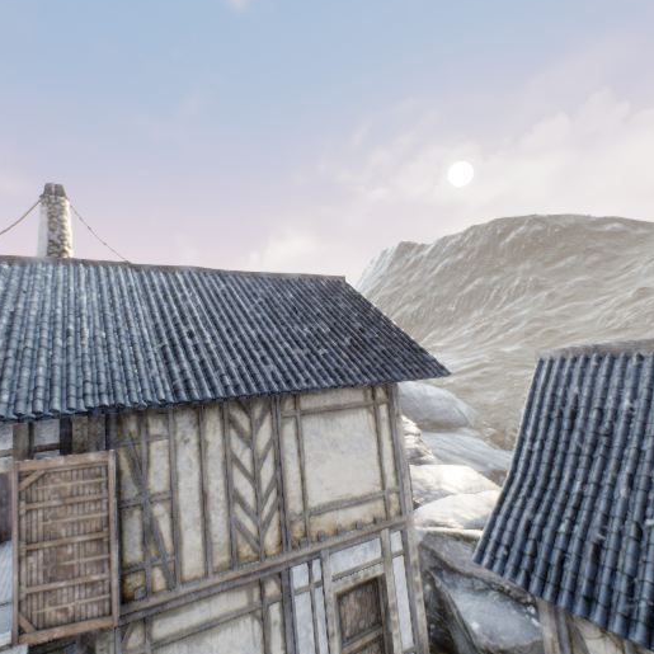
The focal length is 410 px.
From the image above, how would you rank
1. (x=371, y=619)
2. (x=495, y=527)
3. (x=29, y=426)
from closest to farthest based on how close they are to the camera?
(x=29, y=426)
(x=495, y=527)
(x=371, y=619)

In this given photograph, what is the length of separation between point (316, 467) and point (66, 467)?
406 centimetres

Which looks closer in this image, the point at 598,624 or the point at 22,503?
the point at 598,624

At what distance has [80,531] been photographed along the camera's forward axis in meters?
5.11

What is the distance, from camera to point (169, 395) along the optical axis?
5.75 meters

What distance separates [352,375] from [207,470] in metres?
3.03

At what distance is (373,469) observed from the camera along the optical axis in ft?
26.8

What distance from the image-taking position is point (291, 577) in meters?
6.85

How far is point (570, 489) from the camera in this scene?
5893 mm

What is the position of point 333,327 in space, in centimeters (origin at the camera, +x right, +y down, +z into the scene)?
(11, 2, 917)

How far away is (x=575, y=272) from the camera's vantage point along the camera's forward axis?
82.8 meters

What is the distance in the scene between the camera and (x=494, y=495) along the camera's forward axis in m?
10.4

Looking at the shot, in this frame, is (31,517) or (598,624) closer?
(598,624)

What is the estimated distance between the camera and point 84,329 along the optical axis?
644 cm

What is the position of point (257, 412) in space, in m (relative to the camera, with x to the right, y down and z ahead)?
(-1.24, 1.50, 7.03)

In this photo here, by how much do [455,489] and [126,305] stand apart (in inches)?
617

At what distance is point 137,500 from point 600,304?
2970 inches

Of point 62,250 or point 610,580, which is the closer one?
point 610,580

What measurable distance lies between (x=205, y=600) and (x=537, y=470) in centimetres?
546

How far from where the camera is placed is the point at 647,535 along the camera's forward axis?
4.96m

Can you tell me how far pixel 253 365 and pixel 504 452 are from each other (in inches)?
1237

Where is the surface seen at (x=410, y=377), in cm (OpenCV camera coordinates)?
(163, 102, 819)

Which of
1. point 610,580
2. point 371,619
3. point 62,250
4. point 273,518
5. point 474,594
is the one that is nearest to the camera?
point 610,580
